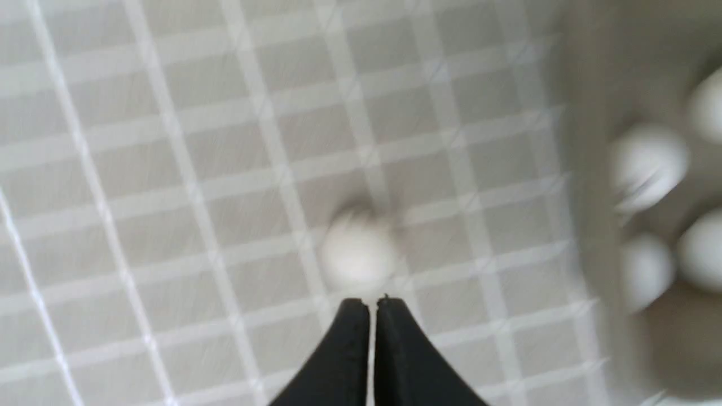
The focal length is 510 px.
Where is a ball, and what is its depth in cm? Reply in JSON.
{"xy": [700, 241], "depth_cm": 29.3}
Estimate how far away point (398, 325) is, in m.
0.099
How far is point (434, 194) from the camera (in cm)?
28.2
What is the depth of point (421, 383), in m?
0.080
